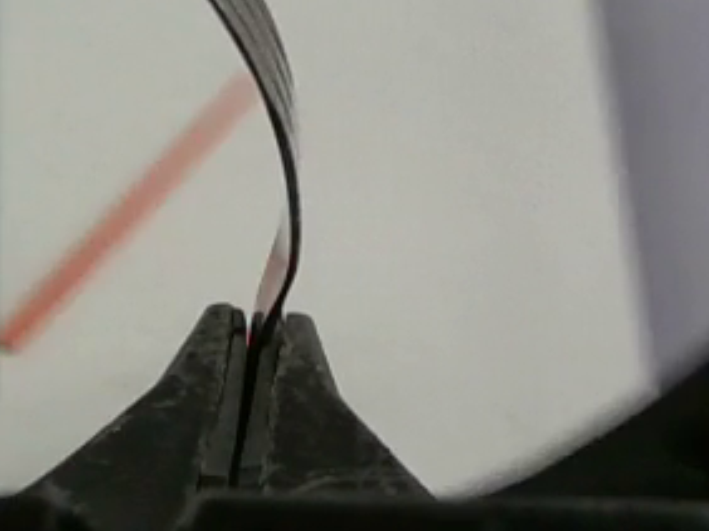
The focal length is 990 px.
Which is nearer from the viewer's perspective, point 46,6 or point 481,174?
point 46,6

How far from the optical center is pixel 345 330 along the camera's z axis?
1.655 ft

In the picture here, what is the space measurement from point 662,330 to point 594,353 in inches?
6.69

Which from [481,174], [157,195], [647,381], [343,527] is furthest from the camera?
[647,381]

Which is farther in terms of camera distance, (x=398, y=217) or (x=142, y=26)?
(x=398, y=217)

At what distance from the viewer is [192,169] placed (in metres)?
0.430

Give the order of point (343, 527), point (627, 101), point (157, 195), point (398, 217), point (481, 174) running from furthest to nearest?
point (627, 101)
point (481, 174)
point (398, 217)
point (157, 195)
point (343, 527)

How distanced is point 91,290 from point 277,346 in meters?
0.273

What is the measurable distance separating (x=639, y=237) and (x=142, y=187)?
0.578 m

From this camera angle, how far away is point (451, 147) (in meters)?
0.605

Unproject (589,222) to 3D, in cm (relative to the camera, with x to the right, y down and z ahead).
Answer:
(17.6, -3.3, 75.1)

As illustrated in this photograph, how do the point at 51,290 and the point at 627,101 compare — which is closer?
the point at 51,290

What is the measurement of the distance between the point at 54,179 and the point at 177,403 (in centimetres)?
29.0

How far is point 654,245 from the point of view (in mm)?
877

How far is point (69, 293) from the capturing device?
37.3cm

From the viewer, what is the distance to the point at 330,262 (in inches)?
19.64

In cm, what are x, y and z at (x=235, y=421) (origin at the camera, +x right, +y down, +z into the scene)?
(-1.2, 1.5, 9.9)

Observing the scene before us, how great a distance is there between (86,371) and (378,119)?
0.241 metres

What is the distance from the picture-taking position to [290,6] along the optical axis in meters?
0.497

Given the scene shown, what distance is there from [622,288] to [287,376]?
0.705m

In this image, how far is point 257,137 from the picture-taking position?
18.37 inches

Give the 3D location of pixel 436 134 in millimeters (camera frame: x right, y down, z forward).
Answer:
(48, -79, 593)

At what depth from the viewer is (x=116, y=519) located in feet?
0.235
